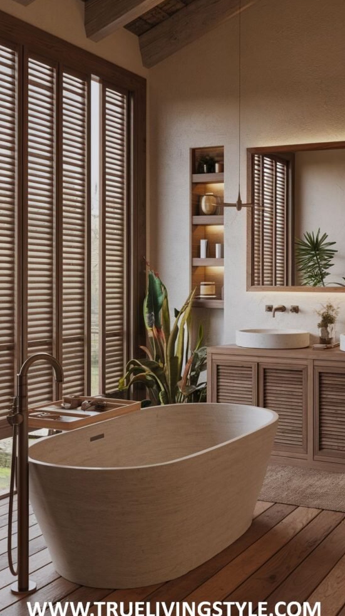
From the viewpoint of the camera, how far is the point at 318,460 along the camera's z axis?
4676 mm

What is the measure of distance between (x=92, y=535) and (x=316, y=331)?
2.88 meters

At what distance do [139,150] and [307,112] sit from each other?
1372 mm

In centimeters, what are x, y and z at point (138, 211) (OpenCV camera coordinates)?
(-28, -78, 566)

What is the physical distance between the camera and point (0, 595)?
290cm

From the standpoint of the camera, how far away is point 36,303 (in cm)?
450

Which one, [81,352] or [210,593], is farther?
[81,352]

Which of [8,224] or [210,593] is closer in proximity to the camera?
[210,593]

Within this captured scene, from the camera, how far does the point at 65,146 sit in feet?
15.7

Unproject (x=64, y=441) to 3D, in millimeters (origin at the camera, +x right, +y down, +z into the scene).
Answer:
(-506, 626, 3290)

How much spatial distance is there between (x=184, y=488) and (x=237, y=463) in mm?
437

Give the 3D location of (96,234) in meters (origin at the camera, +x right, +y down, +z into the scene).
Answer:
(-0.58, -0.56, 5.33)

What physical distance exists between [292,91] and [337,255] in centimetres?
129

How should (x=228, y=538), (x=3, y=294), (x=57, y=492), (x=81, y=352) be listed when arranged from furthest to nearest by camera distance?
(x=81, y=352) > (x=3, y=294) > (x=228, y=538) > (x=57, y=492)

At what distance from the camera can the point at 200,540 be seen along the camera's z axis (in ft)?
10.3

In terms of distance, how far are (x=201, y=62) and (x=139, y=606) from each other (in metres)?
4.26

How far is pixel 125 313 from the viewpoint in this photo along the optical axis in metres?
5.58

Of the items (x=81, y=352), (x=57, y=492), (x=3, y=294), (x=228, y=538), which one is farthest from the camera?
(x=81, y=352)

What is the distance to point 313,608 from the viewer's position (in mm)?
2788

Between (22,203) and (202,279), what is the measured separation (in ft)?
6.26

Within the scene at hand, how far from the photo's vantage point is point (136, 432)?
386cm

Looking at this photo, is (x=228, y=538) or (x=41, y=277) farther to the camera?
(x=41, y=277)

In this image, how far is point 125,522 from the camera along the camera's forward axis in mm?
2813
